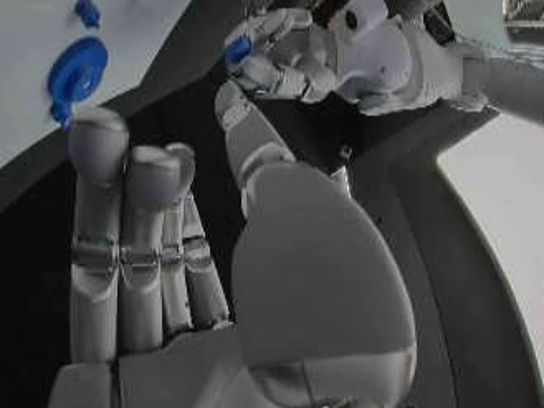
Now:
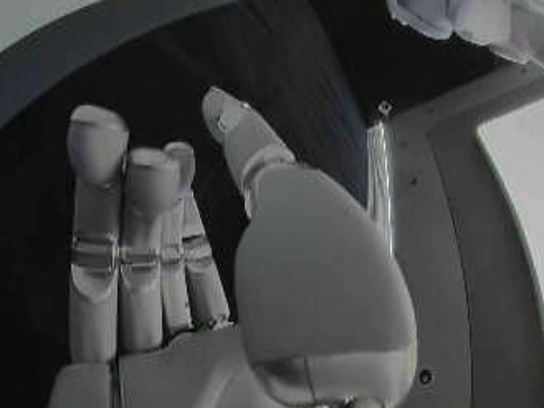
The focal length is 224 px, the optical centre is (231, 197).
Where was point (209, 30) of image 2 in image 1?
[164, 104]
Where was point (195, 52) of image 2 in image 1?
[150, 128]
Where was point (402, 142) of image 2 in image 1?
[366, 183]
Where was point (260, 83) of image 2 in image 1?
[217, 152]
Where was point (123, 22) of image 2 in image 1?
[50, 154]
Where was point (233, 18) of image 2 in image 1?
[189, 88]
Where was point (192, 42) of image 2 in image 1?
[147, 118]
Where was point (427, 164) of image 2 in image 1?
[391, 200]
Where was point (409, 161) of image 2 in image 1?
[373, 200]
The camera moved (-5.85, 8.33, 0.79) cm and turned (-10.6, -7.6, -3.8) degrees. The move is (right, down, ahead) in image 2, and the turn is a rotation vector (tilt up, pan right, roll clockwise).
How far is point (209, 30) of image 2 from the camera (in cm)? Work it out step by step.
In image 1: (164, 104)
Lens distortion: too large to triangulate
Estimated depth ≈ 100.5 cm
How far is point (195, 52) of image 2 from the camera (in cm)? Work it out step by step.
In image 1: (150, 128)
Lens distortion: too large to triangulate
Estimated depth ≈ 93.9 cm
